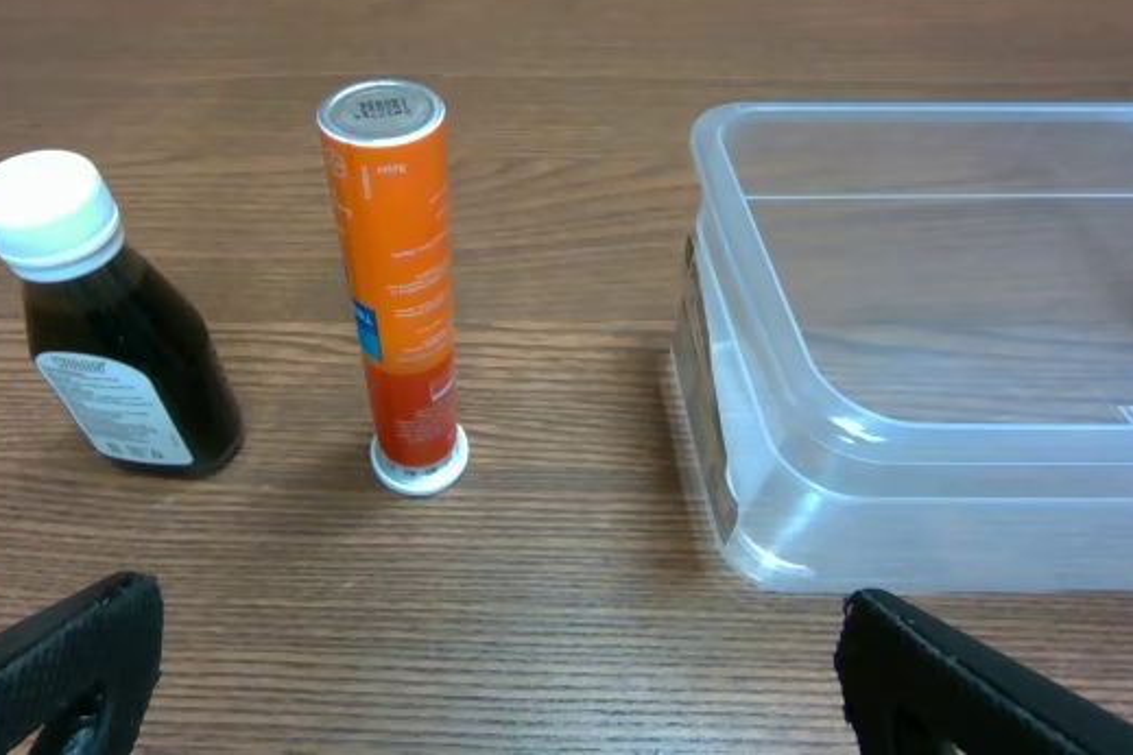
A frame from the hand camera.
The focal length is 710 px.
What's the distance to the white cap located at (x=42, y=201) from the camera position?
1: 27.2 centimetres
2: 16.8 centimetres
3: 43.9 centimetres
2: 16.8 centimetres
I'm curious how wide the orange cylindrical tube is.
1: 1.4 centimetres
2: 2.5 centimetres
2: 2.5 centimetres
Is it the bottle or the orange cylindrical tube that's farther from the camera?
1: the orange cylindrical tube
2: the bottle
2: the bottle
